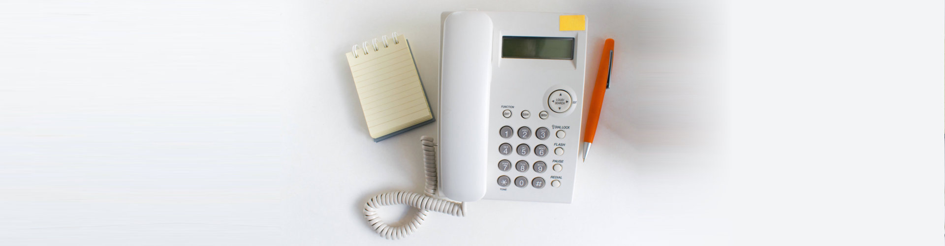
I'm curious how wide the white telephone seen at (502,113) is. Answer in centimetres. 16.5 cm
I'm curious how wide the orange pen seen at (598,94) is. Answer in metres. 0.011 m
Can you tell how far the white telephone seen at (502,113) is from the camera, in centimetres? 53.9 cm
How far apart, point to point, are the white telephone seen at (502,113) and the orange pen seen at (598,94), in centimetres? 12.9 cm
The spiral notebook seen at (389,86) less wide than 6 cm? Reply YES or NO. NO
